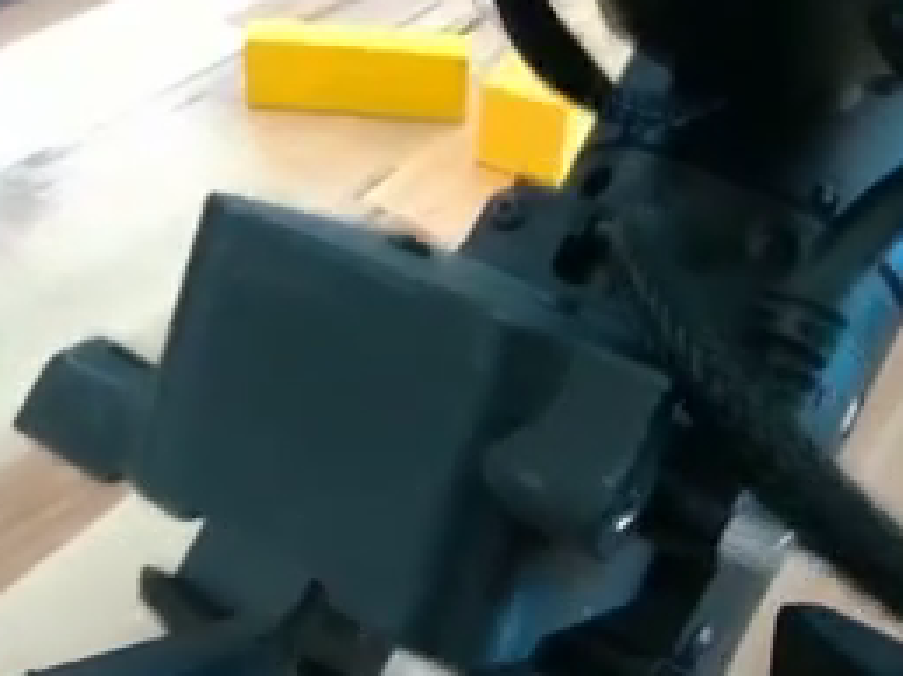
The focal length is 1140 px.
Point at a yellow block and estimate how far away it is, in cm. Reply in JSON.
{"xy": [390, 71], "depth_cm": 37.8}
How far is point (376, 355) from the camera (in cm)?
11.9
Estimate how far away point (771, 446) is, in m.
0.112
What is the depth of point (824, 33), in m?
0.123
